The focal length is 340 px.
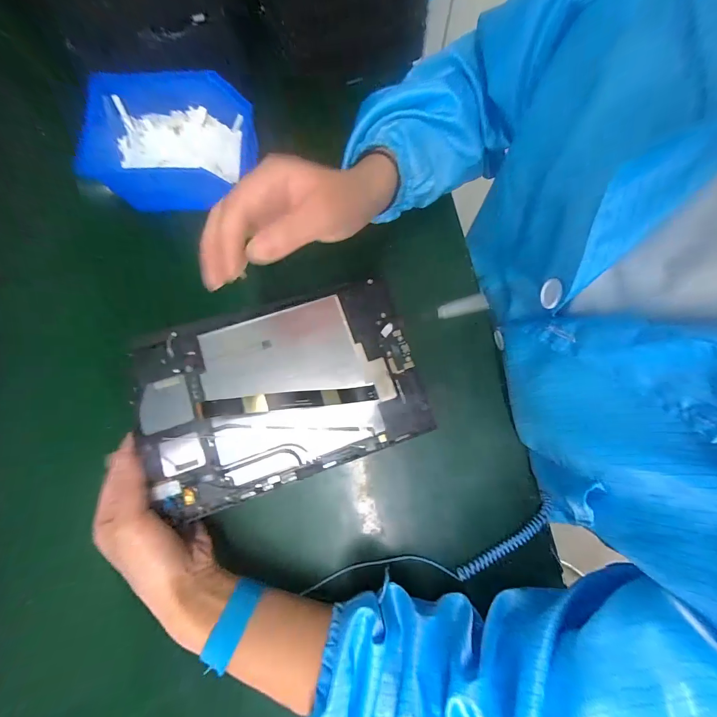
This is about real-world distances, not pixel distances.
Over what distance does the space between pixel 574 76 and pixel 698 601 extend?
291mm

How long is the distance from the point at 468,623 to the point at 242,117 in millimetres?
497

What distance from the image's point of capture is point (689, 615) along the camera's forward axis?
0.157m

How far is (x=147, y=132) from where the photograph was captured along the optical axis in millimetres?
337

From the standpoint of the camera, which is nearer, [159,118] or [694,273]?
[694,273]

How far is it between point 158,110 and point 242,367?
27.8 cm

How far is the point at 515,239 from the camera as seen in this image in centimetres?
27.3

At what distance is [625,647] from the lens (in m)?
0.168

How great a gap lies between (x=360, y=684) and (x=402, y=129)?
1.320 ft

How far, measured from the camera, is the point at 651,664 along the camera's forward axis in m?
0.159

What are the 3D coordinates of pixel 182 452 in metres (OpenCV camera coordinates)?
(-0.145, 0.078, 0.279)

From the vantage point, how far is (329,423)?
29.3 cm

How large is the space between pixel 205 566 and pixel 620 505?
291 millimetres

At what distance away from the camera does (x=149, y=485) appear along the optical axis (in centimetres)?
26.8

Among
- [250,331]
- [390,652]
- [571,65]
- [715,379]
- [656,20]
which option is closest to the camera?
[715,379]

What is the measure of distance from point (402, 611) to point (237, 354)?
245 mm

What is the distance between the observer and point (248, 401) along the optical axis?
0.954 ft

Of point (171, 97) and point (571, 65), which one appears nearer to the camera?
point (571, 65)

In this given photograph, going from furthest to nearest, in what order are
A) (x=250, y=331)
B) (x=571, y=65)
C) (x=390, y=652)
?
(x=250, y=331), (x=390, y=652), (x=571, y=65)

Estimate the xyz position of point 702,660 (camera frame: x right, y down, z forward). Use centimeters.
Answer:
(14.9, 13.1, 14.6)

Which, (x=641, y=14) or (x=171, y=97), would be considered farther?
(x=171, y=97)

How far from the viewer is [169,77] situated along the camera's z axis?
1.040 feet

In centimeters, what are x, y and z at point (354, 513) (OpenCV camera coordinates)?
(-0.4, 16.1, 35.1)
